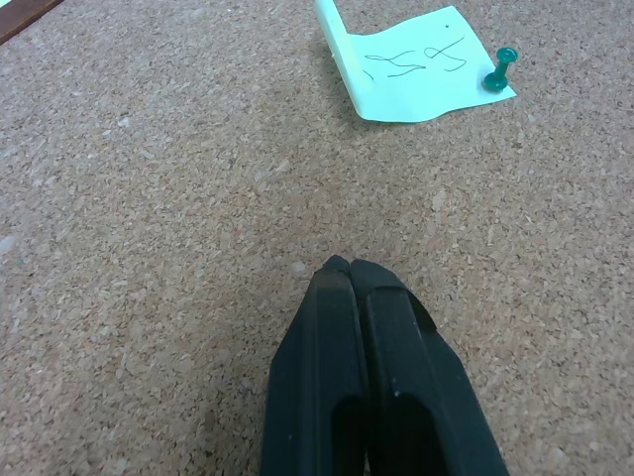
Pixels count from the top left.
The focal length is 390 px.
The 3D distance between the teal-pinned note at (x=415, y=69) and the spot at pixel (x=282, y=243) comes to 9 centimeters.
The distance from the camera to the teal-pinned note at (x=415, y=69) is 15 centimeters.
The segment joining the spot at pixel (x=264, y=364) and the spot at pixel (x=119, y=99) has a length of 11 centimeters.
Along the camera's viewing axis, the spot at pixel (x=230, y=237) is 11 centimeters out.
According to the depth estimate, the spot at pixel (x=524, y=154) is 12 centimeters from the camera.
